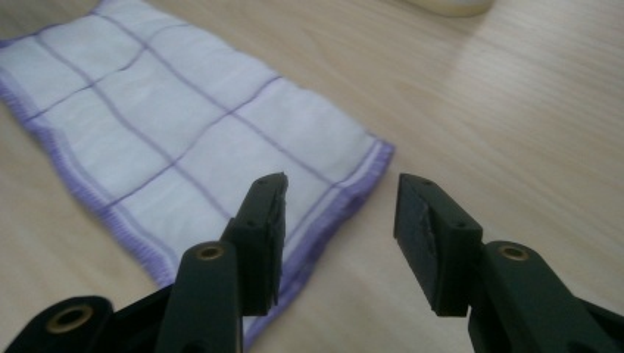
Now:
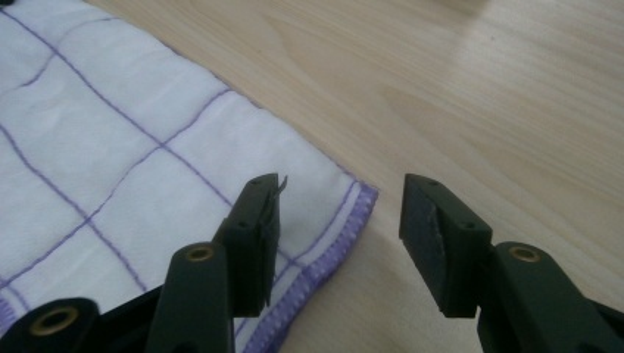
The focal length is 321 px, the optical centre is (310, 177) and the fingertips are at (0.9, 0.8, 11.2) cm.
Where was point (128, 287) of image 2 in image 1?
[207, 208]
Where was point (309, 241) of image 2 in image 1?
[346, 175]
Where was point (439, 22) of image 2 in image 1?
[441, 38]
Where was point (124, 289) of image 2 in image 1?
[204, 208]
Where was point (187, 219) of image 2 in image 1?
[253, 162]
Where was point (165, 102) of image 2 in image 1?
[232, 82]
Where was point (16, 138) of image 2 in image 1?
[117, 106]
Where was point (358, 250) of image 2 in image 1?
[382, 185]
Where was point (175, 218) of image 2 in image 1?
[244, 161]
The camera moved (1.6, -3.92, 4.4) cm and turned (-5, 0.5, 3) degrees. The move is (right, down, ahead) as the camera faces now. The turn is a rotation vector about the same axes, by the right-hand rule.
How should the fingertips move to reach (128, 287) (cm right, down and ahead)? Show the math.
Same point in image 1: (207, 208)
Lens distortion: small
Corrected for the turn = (207, 208) rotated by (5, -0.5, -3) degrees = (205, 185)
Shift in y = 185 - 287 = -102 px
Pixels from centre = 185 - 177 = 8 px
Depth = (focal length · move down - pixels from centre · move ahead) / shift = (321 · (-3.92) - 8 · 4.4) / (-102) = (-1258.32 - 35.2) / (-102) = -1293.52 / (-102) = 12.7 cm
Right of the camera = (x - centre x) · depth / focal length = (128 - 310) · 12.7 / 321 = -7.2 cm
Down from the camera = (y - centre y) · depth / focal length = (287 - 177) · 12.7 / 321 = 4.4 cm
Offset = (right, down, depth) - fingertips = (-7.2, 4.4, 12.7) - (0.9, 0.8, 11.2) = (-8.1, 3.6, 1.5) cm
Between the fingers? no
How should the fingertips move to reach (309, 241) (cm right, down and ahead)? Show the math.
Same point in image 1: (346, 175)
Lens distortion: small
Corrected for the turn = (346, 175) rotated by (5, -0.5, -3) degrees = (342, 145)
Shift in y = 145 - 241 = -96 px
Pixels from centre = 145 - 177 = -32 px
Depth = (focal length · move down - pixels from centre · move ahead) / shift = (321 · (-3.92) - (-32) · 4.4) / (-96) = (-1258.32 - (-140.8)) / (-96) = -1117.52 / (-96) = 11.6 cm
Right of the camera = (x - centre x) · depth / focal length = (309 - 310) · 11.6 / 321 = 0.0 cm
Down from the camera = (y - centre y) · depth / focal length = (241 - 177) · 11.6 / 321 = 2.3 cm
Offset = (right, down, depth) - fingertips = (0.0, 2.3, 11.6) - (0.9, 0.8, 11.2) = (-0.9, 1.5, 0.4) cm
Between the fingers? maybe
